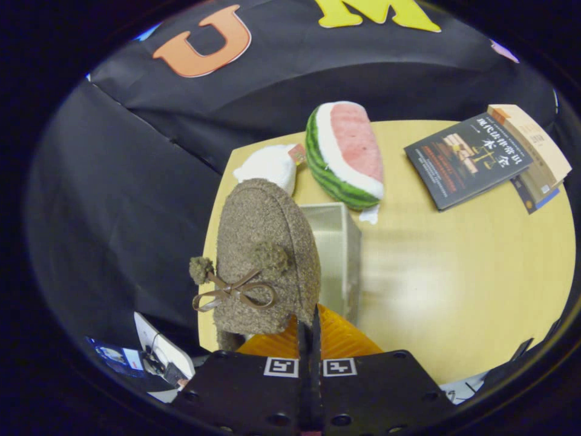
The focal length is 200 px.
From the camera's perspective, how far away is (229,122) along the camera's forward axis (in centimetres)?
61.4

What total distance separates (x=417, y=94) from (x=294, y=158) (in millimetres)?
455

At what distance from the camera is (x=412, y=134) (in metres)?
0.389

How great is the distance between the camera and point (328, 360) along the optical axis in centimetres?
6.0

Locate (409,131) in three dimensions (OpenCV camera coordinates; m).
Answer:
(0.304, -0.268, 0.397)

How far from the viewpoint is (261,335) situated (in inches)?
3.66

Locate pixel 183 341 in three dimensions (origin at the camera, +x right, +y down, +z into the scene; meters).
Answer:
(-0.665, 0.807, 0.769)

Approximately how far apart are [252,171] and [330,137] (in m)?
0.194

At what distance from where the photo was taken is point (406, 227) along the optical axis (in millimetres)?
330

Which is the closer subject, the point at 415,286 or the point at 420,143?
the point at 415,286

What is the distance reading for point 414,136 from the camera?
38.4cm

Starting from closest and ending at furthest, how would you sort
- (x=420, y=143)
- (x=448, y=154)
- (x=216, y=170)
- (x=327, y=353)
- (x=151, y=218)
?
(x=327, y=353), (x=448, y=154), (x=420, y=143), (x=151, y=218), (x=216, y=170)

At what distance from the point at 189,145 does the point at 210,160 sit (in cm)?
14.3

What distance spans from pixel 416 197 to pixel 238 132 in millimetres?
656

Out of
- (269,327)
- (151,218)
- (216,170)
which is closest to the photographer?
(269,327)

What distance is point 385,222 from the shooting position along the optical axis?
354mm

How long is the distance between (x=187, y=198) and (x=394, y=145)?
2.838ft

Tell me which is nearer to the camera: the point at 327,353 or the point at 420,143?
the point at 327,353

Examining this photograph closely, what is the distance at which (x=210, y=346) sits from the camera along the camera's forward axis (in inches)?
16.23

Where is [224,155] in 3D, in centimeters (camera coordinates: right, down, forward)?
(-30.4, -31.9, 79.9)

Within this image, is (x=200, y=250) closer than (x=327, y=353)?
No

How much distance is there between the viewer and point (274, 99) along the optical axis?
50.8 centimetres

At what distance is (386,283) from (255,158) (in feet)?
1.350
